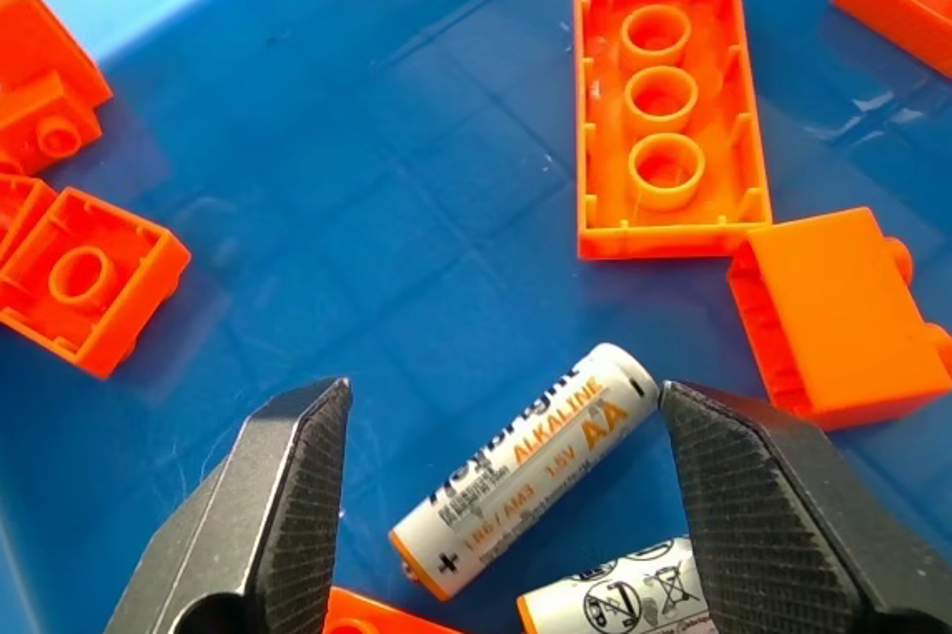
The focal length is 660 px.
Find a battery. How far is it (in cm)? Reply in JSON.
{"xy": [455, 534], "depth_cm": 10.8}
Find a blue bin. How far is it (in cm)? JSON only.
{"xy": [347, 128], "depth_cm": 15.8}
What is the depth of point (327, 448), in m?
0.094
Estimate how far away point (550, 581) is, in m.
0.115
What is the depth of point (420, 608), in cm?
11.7
